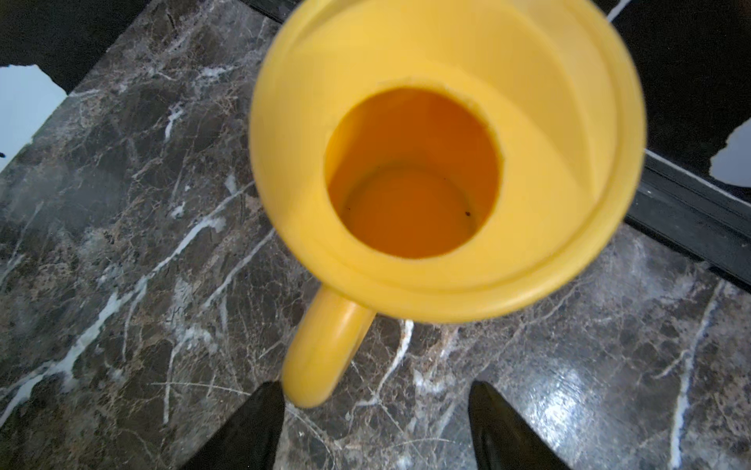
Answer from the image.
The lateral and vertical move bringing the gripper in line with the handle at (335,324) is 10mm to the left and 41mm up.
